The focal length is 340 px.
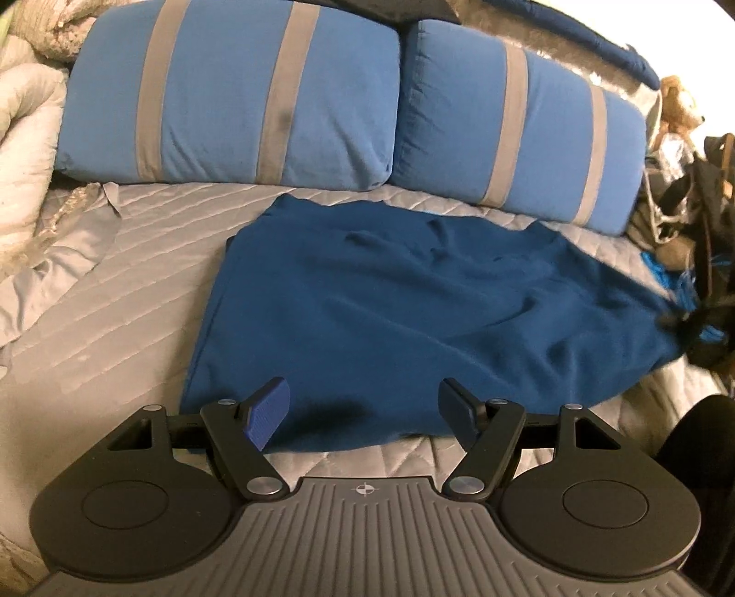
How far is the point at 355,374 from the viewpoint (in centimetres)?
22.1

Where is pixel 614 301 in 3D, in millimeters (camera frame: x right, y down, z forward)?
(307, -7, 335)

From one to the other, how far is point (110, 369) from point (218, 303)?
11.1cm

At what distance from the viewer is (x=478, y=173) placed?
486 millimetres

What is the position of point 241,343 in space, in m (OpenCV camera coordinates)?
(-0.084, 0.024, 0.220)

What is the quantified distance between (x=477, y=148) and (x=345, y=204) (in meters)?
0.237

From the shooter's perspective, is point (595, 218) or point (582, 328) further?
point (595, 218)

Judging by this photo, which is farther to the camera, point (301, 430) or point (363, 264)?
point (363, 264)

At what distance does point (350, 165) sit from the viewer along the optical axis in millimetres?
461

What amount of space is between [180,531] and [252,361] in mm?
172

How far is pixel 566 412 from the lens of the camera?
8.2cm

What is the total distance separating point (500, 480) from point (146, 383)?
0.822 ft

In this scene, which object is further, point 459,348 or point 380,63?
point 380,63

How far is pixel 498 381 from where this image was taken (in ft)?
0.801

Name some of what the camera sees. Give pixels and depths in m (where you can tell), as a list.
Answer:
- quilted bed (115,298): 0.267 m
- stuffed toy (680,109)
- dark blue garment (414,312): 0.283 m
- crumpled pale blanket (27,137)

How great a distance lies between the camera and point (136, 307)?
10.52 inches

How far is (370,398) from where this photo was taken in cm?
21.1

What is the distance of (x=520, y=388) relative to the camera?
9.64 inches
